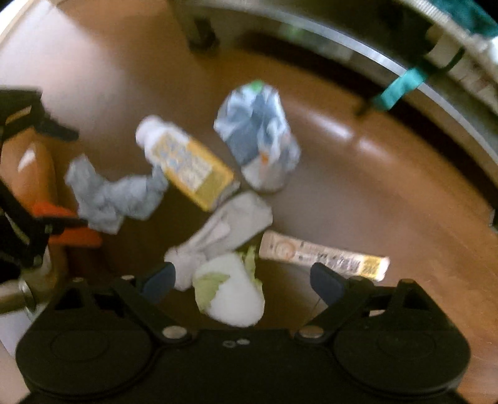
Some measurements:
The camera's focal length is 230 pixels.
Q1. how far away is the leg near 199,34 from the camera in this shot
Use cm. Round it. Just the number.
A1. 23

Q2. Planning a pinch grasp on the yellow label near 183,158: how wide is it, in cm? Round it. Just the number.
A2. 5

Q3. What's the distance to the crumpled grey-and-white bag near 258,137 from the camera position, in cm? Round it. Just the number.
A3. 21

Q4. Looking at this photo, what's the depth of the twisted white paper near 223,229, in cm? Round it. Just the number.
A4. 23

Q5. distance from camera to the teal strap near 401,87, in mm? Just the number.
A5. 135

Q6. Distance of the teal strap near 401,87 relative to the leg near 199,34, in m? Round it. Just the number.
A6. 0.25

